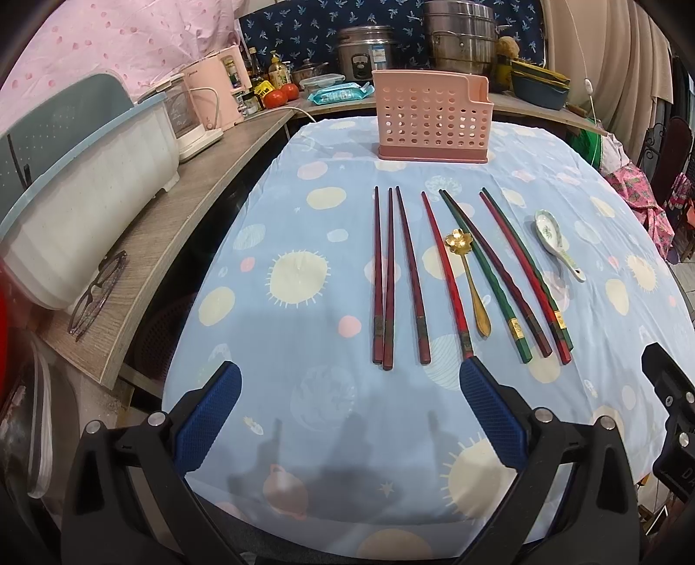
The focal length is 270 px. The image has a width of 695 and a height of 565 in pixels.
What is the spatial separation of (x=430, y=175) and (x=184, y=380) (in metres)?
0.392

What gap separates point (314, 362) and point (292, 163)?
14.11 inches

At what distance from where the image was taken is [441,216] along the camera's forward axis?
0.292m

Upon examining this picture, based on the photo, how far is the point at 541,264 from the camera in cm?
22.8

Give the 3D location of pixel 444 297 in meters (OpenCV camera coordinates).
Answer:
(0.084, 0.013, 0.225)

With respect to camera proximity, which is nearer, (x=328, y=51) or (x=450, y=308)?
(x=450, y=308)

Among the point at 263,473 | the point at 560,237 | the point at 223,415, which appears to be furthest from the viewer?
the point at 560,237

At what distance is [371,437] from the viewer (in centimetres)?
16.0

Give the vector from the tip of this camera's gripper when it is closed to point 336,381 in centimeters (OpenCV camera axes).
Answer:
(-0.8, 4.0, 6.0)

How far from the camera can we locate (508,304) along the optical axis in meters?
0.203

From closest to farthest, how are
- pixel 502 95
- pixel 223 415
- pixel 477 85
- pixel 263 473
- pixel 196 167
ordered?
pixel 223 415
pixel 263 473
pixel 477 85
pixel 196 167
pixel 502 95

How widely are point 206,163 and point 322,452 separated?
0.516 meters

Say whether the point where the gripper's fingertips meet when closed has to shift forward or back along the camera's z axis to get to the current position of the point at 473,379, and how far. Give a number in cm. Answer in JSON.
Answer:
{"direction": "back", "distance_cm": 3.4}

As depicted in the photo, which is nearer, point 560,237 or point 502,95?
point 560,237

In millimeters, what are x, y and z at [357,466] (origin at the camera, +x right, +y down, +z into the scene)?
(6, 123, 147)

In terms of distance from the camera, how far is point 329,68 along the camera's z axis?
0.894 meters

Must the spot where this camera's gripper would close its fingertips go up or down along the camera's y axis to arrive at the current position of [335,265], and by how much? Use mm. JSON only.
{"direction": "up", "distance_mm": 51}

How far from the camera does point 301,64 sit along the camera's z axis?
91.3 centimetres

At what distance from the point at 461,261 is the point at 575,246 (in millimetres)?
165

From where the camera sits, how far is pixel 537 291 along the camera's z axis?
207 mm

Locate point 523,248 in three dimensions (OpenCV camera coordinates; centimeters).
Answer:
(18.7, -3.6, 24.1)

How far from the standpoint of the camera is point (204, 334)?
23.6cm

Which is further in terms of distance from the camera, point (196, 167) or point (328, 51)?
point (328, 51)

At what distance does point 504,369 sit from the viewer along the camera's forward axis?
0.173 metres

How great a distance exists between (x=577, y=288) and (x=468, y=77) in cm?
35.8

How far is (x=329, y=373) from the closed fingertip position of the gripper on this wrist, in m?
0.076

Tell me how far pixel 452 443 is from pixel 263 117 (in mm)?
772
